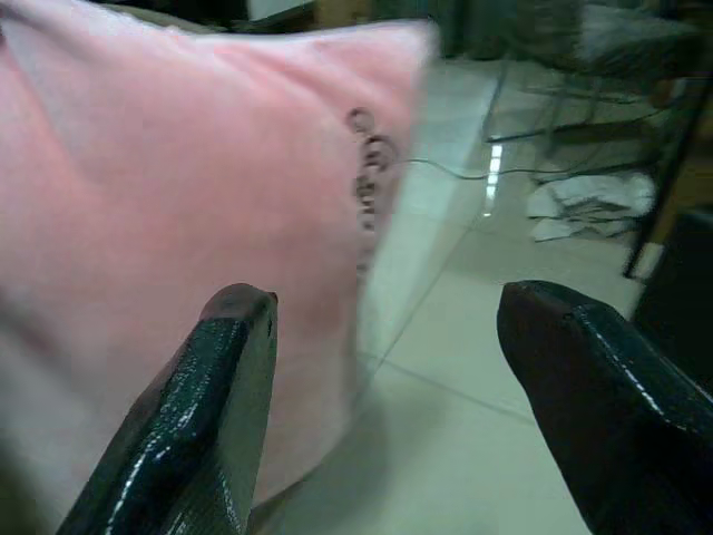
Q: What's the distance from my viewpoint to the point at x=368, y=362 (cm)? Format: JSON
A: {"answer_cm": 97.5}
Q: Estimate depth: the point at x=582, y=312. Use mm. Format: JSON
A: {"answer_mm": 72}
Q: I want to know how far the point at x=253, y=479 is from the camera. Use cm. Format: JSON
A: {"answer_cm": 8.3}
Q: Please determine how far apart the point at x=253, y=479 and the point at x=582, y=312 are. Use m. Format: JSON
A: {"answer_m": 0.064}
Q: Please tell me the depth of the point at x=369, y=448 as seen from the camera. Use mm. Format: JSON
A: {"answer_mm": 840}
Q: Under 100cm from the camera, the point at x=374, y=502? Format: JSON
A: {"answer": true}
